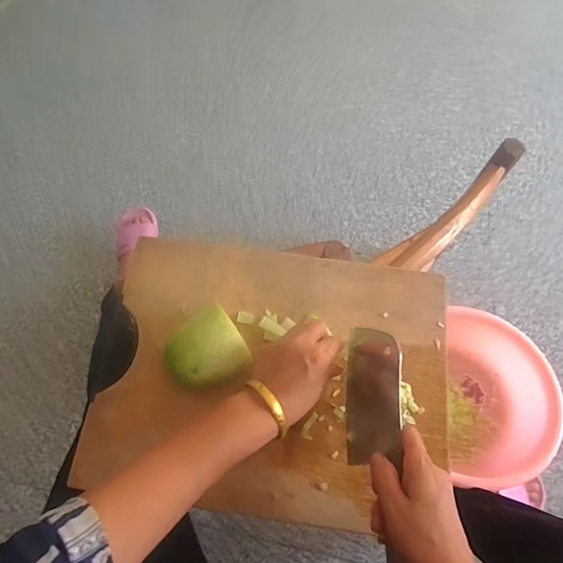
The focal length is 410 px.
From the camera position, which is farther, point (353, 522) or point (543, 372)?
point (543, 372)

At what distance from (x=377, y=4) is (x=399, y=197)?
87.2cm

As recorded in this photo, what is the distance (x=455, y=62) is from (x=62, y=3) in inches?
56.11

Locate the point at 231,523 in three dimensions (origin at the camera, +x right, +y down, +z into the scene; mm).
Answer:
(-91, 435, 728)

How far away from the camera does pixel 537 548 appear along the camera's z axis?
17.95 inches

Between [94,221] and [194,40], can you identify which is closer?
[94,221]

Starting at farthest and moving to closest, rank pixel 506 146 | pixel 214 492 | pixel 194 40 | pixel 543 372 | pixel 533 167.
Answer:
1. pixel 194 40
2. pixel 533 167
3. pixel 543 372
4. pixel 506 146
5. pixel 214 492

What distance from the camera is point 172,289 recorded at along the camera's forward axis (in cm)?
49.4

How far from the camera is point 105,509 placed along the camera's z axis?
27.7cm

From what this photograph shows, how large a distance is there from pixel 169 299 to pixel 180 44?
1275 mm

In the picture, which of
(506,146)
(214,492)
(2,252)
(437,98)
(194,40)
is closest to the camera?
(214,492)

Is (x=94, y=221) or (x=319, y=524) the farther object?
(x=94, y=221)

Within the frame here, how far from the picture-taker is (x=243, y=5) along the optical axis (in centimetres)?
154.3

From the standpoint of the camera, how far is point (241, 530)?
722 millimetres

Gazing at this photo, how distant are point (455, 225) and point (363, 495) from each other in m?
0.387

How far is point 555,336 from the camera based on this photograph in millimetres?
893

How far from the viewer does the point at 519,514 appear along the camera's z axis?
485 millimetres

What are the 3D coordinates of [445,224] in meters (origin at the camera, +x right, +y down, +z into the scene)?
(0.236, -0.082, 0.592)

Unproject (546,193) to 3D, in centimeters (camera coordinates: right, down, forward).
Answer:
(69.2, -22.9, 108.4)

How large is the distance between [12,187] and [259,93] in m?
0.779

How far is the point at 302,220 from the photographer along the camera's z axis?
104.6cm

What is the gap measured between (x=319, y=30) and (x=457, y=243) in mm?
933

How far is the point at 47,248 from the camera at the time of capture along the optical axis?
1.018 m
